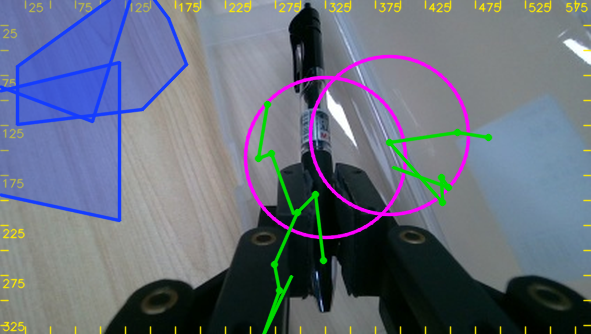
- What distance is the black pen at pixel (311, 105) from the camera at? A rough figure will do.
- 4 inches.
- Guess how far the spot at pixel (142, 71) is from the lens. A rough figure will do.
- 7 inches.
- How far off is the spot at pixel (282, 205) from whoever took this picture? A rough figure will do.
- 3 inches.
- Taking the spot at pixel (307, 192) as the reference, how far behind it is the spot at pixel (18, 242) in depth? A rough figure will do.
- 2 inches.
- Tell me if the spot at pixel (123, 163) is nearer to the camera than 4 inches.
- No.
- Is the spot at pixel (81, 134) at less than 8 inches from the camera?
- Yes.
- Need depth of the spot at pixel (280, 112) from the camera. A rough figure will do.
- 6 inches.
